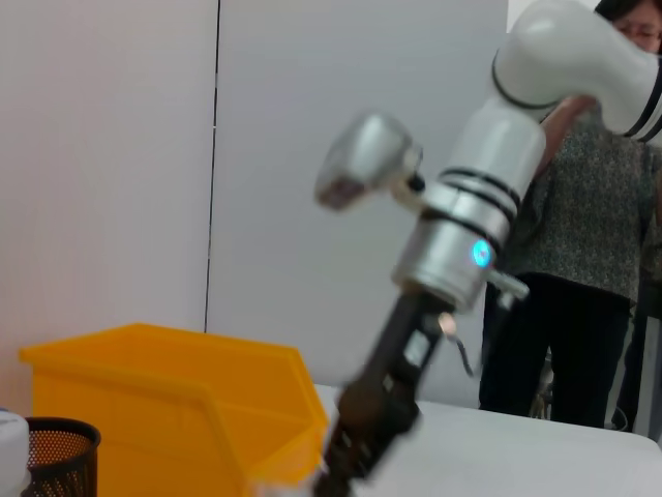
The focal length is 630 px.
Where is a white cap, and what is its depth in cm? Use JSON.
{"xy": [14, 432], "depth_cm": 19.2}
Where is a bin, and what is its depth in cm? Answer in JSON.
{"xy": [201, 414], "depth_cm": 44.3}
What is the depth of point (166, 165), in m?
0.811
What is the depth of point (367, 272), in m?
0.882
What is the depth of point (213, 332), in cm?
94.8
